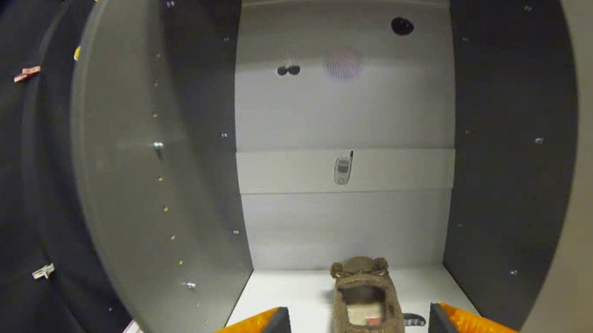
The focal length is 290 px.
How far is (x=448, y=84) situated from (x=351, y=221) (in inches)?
11.50

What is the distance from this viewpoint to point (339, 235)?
43.8cm

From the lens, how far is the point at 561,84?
0.466ft

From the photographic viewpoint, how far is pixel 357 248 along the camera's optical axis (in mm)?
438

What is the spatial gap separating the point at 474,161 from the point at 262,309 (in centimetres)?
36.3

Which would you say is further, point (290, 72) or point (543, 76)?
point (290, 72)

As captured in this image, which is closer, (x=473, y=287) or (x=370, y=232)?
(x=473, y=287)

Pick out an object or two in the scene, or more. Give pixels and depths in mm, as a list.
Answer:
- cabinet (345, 111): 409 mm

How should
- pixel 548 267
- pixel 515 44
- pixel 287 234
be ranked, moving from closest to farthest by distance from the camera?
pixel 548 267 < pixel 515 44 < pixel 287 234

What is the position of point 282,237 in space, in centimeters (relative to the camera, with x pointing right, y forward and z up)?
(-2.6, 45.1, -13.0)

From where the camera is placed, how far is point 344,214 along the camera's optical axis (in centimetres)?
43.2

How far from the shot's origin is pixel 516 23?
186 millimetres

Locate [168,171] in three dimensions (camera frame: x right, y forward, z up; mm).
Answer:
(-122, 253, -3)

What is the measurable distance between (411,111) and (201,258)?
1.190 ft

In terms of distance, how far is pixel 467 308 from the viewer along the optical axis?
280 millimetres

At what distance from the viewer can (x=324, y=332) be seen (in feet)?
0.919

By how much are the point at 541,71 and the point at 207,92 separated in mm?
359

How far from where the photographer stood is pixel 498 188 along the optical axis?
0.846ft
